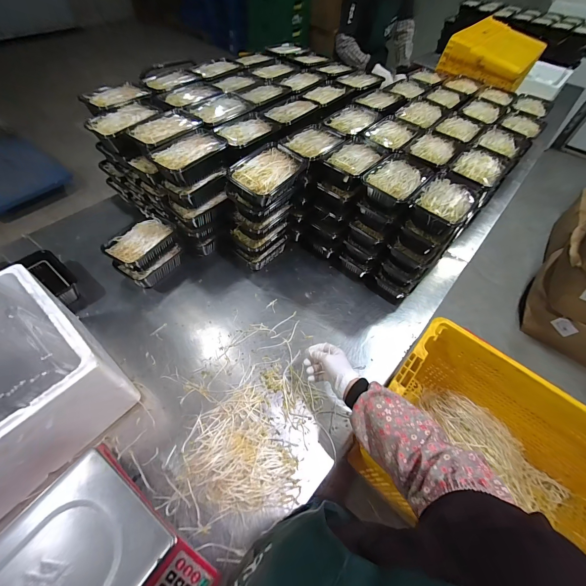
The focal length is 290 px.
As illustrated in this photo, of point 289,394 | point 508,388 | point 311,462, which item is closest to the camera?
point 311,462

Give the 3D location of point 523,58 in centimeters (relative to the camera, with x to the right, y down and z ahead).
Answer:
(93.3, -94.7, 117.2)

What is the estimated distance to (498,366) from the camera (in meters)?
0.735

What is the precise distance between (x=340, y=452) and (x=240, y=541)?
0.247m

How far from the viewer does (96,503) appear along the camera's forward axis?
18.49 inches

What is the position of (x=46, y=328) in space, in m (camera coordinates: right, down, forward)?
(-0.460, 0.067, 0.542)

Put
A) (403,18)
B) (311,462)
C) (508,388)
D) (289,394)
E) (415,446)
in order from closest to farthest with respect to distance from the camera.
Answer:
(415,446) → (311,462) → (289,394) → (508,388) → (403,18)

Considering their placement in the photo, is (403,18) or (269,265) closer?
(269,265)

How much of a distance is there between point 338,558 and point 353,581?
22mm

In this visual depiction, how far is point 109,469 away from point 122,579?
0.150 meters

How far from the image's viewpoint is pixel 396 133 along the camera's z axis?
0.842 meters

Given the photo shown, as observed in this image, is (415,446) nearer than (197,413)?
Yes

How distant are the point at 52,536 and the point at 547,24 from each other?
120.95 inches

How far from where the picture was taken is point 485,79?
1.145 m

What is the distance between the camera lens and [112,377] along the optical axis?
0.535 meters

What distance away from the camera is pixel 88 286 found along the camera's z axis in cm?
84.1

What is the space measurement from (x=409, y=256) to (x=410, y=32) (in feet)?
5.231

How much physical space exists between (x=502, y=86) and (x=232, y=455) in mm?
1571

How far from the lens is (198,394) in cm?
67.5

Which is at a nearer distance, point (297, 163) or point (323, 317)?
point (297, 163)

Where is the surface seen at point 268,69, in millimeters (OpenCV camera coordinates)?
(-85, -793, 1027)

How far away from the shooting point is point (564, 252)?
1.509m

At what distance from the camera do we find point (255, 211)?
2.368 feet
